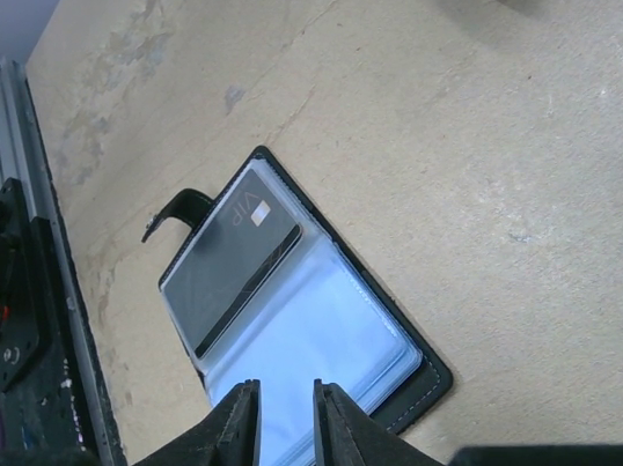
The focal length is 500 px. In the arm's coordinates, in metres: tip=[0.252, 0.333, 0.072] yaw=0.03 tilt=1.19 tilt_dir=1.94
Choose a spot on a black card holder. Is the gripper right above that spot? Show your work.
Black card holder: at (426, 384)
Spot straight below the gripper: (379, 379)
Gap right in the picture ≈ 0.017 m
Gap up in the picture ≈ -0.003 m
Picture right, in the arm's axes = (cos(yaw), sin(yaw)) = (cos(0.03), sin(0.03)) = (1.000, 0.030)
Picture up, in the arm's axes = (-sin(yaw), cos(yaw)) = (-0.030, 1.000)
Move = gap right × picture right + gap up × picture up = 0.017 × (1.000, 0.030) + (-0.003) × (-0.030, 1.000) = (0.017, -0.002) m
Goal = tip + move = (0.252, 0.333) + (0.017, -0.002) = (0.269, 0.331) m
Distance to move = √(0.017² + (-0.002)²) = 0.017 m
Lined up (within 0.02 m)? 0.017 < 0.02, so yes
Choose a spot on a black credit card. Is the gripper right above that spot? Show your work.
Black credit card: at (249, 236)
Spot straight below the gripper: (379, 379)
Gap right in the picture ≈ -0.067 m
Gap up in the picture ≈ 0.071 m
Picture right, in the arm's axes = (cos(yaw), sin(yaw)) = (cos(0.03), sin(0.03)) = (1.000, 0.030)
Picture up, in the arm's axes = (-sin(yaw), cos(yaw)) = (-0.030, 1.000)
Move = gap right × picture right + gap up × picture up = -0.067 × (1.000, 0.030) + 0.071 × (-0.030, 1.000) = (-0.069, 0.069) m
Goal = tip + move = (0.252, 0.333) + (-0.069, 0.069) = (0.183, 0.402) m
Distance to move = √((-0.069)² + 0.069²) = 0.098 m
Lined up (within 0.02 m)? 0.098 ≥ 0.02, so no
